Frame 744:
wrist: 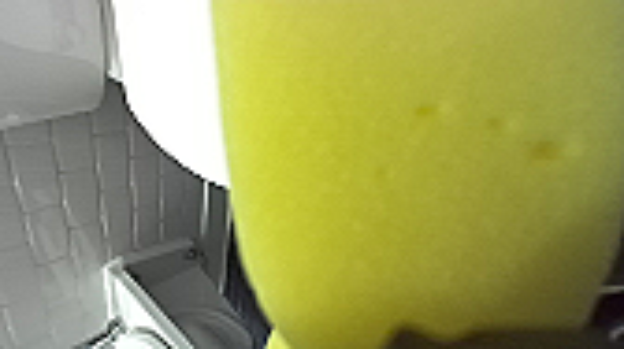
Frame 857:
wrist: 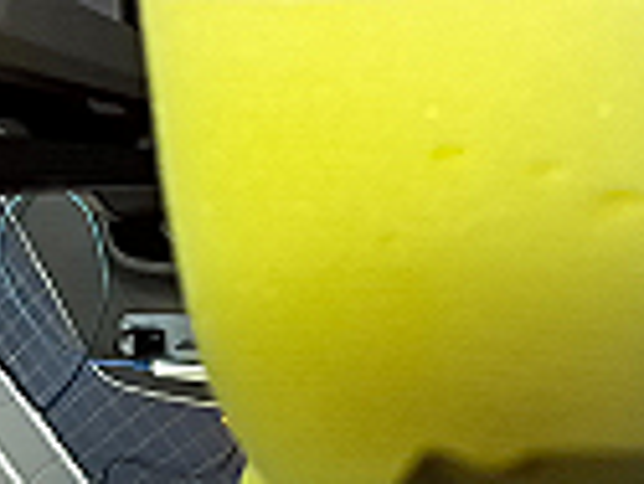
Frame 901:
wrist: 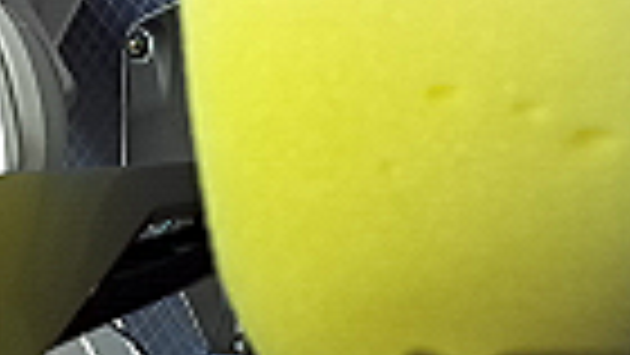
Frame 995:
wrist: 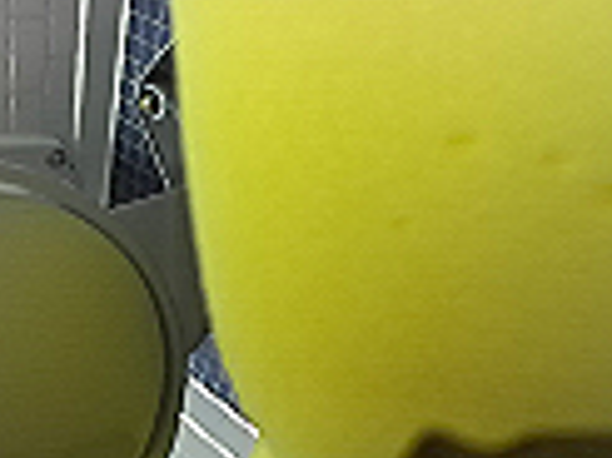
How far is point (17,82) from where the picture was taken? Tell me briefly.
About 86.9 centimeters.

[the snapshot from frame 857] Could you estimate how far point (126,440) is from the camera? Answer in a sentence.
It's about 49.3 centimeters away.

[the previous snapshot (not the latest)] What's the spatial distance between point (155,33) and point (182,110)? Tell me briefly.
Approximately 13.1 centimeters.

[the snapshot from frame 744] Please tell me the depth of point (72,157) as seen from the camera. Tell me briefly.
Estimated at 71.3 centimeters.

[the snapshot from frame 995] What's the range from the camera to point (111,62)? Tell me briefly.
105.8 centimeters, roughly.

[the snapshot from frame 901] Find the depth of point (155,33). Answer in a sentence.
The depth is 59.5 centimeters.

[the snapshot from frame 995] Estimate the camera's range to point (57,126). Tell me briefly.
99.6 centimeters from the camera.

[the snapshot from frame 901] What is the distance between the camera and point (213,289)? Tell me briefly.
Maybe 53.4 centimeters.

